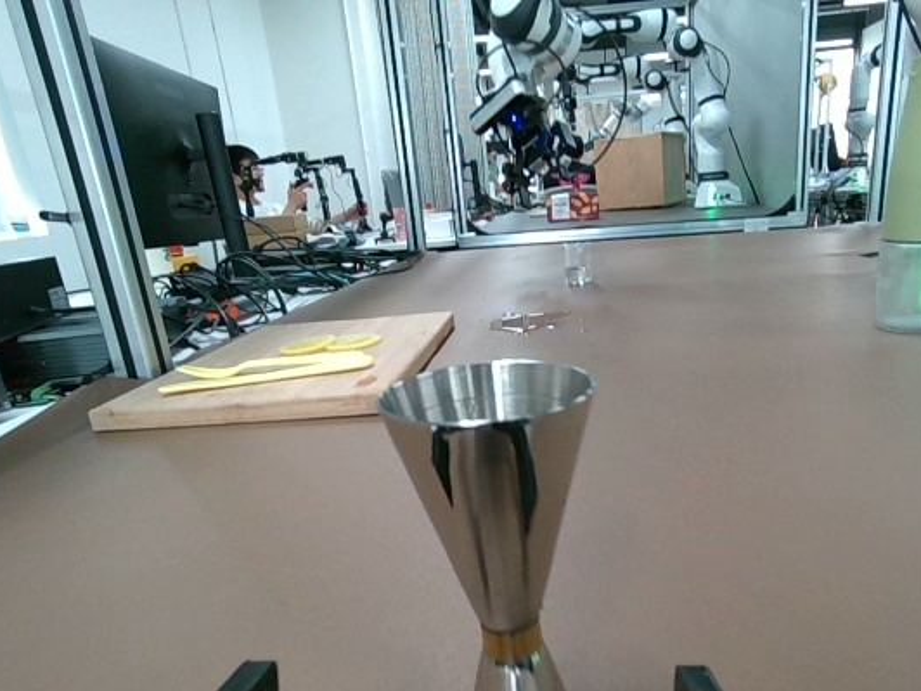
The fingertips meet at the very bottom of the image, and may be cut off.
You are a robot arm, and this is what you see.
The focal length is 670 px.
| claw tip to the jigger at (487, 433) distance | 7.2 cm |
